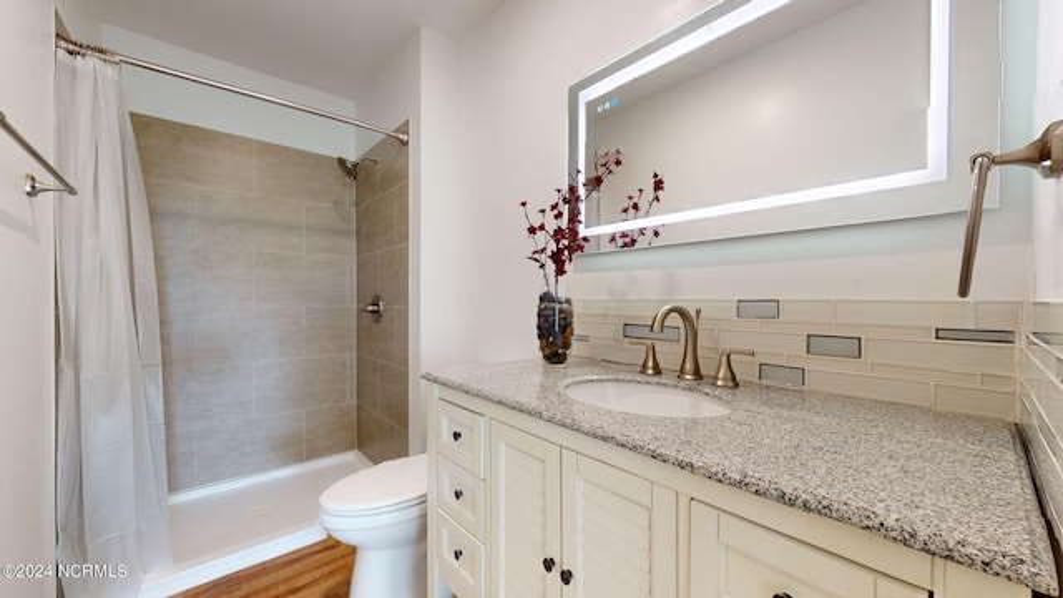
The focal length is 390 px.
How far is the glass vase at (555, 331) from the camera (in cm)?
125.9
